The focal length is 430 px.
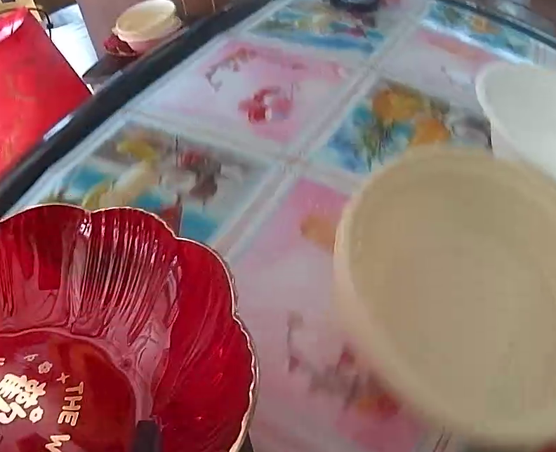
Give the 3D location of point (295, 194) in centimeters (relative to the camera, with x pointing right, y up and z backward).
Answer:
(1.0, 1.9, -25.6)

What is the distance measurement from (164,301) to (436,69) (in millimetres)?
333

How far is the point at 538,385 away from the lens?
0.17m

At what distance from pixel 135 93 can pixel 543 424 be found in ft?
1.16

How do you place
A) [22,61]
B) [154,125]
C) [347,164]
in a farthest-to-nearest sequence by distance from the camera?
[22,61] → [154,125] → [347,164]

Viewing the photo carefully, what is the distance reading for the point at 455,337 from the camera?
7.77 inches

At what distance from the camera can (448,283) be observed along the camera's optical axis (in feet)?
0.71

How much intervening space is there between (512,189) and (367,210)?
0.310 feet

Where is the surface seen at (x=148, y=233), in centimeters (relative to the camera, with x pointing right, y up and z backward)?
(-5.1, -0.2, -16.5)

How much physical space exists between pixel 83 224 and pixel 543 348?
22.7 cm

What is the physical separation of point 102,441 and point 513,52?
0.51 meters

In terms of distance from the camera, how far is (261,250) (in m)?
0.23

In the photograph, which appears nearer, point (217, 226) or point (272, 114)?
point (217, 226)

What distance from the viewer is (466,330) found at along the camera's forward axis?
20.0 cm

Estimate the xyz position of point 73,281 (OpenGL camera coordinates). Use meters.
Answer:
(-0.086, -0.021, -0.167)

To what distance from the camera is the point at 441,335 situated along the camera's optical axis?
0.20 m

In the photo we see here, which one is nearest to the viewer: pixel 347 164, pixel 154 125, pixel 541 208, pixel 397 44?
pixel 541 208

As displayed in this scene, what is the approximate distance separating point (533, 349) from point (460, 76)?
0.26m

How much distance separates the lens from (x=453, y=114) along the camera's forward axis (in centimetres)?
31.7

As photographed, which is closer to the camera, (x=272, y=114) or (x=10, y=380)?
(x=10, y=380)

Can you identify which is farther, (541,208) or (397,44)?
(397,44)

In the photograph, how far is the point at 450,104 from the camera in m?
0.33

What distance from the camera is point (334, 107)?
1.034 ft
